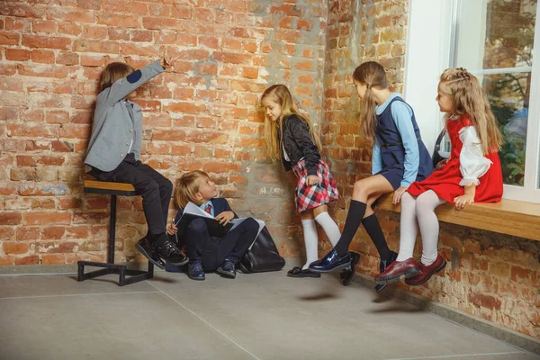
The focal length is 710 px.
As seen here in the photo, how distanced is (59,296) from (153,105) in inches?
60.8

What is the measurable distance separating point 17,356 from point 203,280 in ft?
6.30

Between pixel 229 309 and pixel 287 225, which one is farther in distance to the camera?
pixel 287 225

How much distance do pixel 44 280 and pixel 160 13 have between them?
6.56ft

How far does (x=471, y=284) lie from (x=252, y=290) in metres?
1.40

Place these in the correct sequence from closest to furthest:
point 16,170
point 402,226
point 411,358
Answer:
point 411,358 < point 402,226 < point 16,170

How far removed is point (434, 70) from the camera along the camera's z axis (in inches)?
175

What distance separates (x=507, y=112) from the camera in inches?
154

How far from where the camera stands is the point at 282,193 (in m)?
5.46

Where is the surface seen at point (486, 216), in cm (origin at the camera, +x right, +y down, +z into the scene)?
(107, 18, 349)

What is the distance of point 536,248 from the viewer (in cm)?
345

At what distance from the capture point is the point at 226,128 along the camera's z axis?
17.3ft

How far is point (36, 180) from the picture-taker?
477 cm

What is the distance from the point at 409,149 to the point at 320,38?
68.0 inches

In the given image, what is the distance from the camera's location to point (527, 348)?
3463 mm

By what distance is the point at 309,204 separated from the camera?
4.90 meters

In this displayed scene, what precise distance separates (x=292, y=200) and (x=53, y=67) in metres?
2.01

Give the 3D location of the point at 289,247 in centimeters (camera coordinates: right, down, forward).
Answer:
(15, 53, 550)

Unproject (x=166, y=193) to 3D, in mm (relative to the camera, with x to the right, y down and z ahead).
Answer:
(-683, 92, 4688)

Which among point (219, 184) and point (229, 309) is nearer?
point (229, 309)

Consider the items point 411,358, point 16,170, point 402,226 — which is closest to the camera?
point 411,358

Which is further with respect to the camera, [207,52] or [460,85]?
[207,52]

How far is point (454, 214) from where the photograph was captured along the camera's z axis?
146 inches
